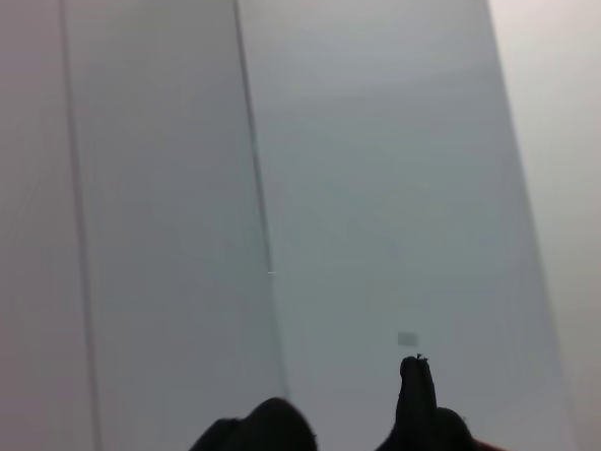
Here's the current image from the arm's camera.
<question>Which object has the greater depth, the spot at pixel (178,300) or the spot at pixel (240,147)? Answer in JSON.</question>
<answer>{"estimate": "spot at pixel (240,147)"}</answer>
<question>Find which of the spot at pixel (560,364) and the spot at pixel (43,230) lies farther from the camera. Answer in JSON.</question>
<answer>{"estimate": "spot at pixel (560,364)"}</answer>
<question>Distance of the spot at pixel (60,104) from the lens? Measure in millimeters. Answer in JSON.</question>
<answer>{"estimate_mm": 602}</answer>
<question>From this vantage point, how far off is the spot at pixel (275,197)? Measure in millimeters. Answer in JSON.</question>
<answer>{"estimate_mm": 986}</answer>
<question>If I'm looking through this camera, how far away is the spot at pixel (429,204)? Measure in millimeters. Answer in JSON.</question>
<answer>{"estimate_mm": 924}</answer>
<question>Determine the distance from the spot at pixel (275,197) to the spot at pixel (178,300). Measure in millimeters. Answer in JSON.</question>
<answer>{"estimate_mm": 312}</answer>
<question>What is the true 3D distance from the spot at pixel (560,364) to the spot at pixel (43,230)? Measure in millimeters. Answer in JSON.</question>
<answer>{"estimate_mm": 680}</answer>
